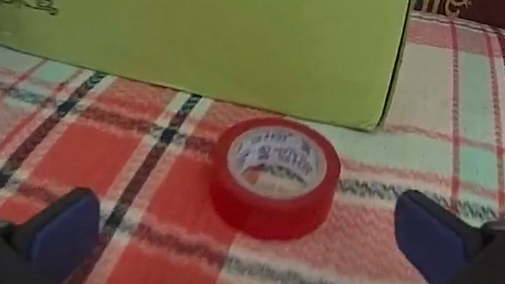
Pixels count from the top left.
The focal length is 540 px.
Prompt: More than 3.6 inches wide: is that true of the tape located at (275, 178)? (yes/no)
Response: No

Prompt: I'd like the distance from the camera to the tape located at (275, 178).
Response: 7.6 inches

